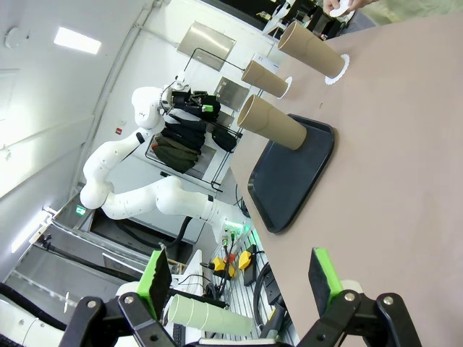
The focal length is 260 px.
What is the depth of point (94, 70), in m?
3.075
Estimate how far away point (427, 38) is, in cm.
31.0
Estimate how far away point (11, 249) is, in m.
2.377
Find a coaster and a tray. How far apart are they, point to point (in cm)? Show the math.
Coaster: at (330, 80), depth ≈ 60.4 cm
Tray: at (289, 174), depth ≈ 61.6 cm
Offset across the image ≈ 26.8 cm
Depth offset = 61.6 − 60.4 = 1.2 cm
Distance = √(offset across the image² + depth offset²) = √(26.8² + 1.2²) = 26.8 cm
